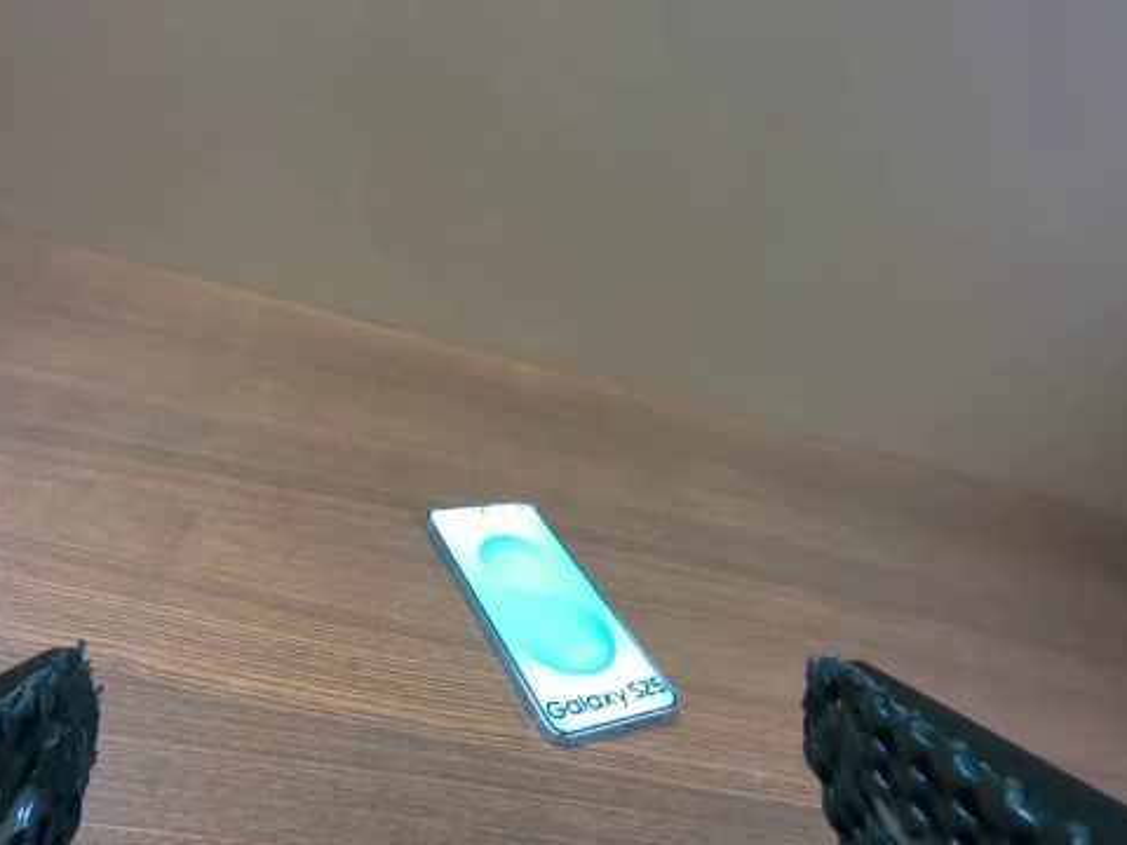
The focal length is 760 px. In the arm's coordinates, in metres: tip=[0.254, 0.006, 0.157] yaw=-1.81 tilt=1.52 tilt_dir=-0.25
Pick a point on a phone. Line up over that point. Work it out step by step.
Phone: at (592, 684)
Spot straight below the gripper: below the picture
Gap right in the picture ~ 0.104 m
Gap up in the picture ~ 0.167 m
Picture right, in the arm's axes = (cos(yaw), sin(yaw)) = (cos(-1.81), sin(-1.81)) = (-0.237, -0.972)
Picture up, in the arm's axes = (-sin(yaw), cos(yaw)) = (0.972, -0.237)
Move = gap right * picture right + gap up * picture up = 0.104 * (-0.237, -0.972) + 0.167 * (0.972, -0.237) = (0.138, -0.141) m
New position = tip + move = (0.254, 0.006) + (0.138, -0.141) = (0.392, -0.135) m
Distance to move = sqrt(0.138**2 + (-0.141)**2) = 0.197 m
Lined up to begin with (within 0.02 m)? 0.197 >= 0.02, so no
